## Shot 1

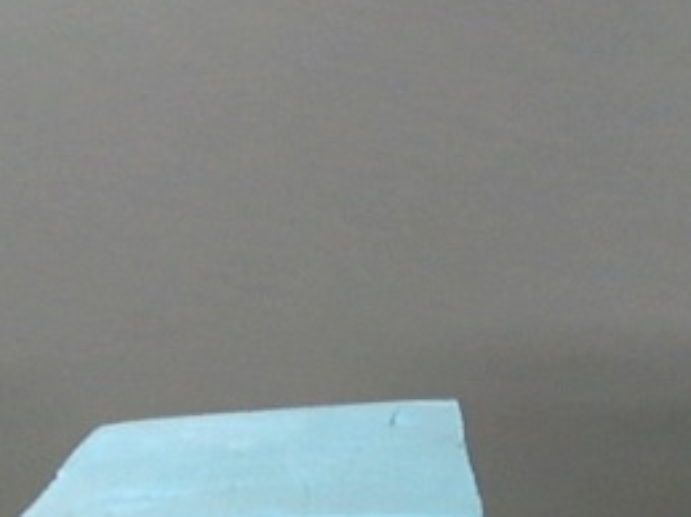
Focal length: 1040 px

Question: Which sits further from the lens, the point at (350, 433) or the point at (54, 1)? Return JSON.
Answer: {"answer": "point at (54, 1)"}

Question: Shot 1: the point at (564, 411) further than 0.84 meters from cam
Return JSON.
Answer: {"answer": false}

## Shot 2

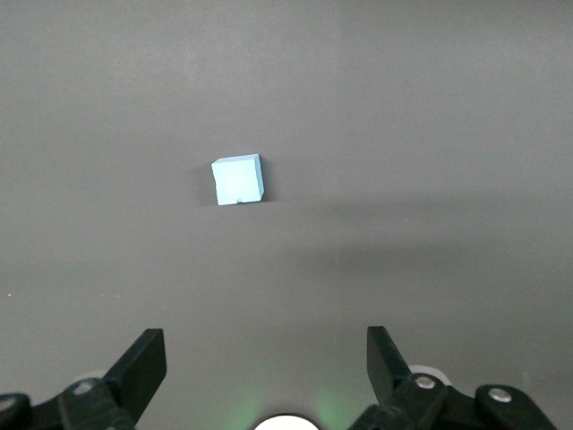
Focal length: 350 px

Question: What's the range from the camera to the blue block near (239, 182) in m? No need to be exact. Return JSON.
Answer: {"answer_m": 0.48}

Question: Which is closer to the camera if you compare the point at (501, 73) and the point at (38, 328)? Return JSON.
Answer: {"answer": "point at (501, 73)"}

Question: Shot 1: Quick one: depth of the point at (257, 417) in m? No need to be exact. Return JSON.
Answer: {"answer_m": 0.18}

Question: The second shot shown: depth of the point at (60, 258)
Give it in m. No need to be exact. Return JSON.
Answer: {"answer_m": 0.57}

